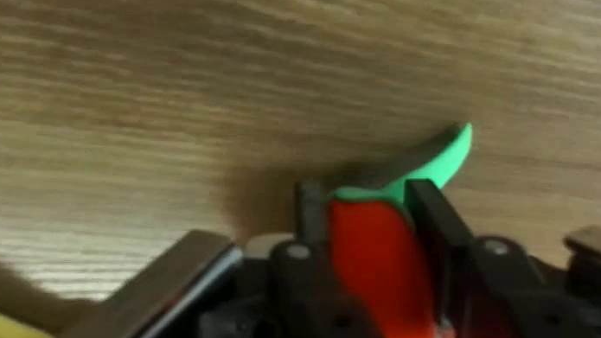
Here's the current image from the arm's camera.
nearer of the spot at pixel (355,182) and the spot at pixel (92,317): the spot at pixel (92,317)
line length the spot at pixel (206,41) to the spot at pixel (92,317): 2.7in
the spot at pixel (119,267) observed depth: 6.8in
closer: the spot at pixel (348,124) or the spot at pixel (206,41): the spot at pixel (206,41)
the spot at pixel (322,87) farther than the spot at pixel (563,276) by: 1.1in
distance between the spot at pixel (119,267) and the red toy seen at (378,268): 2.9in
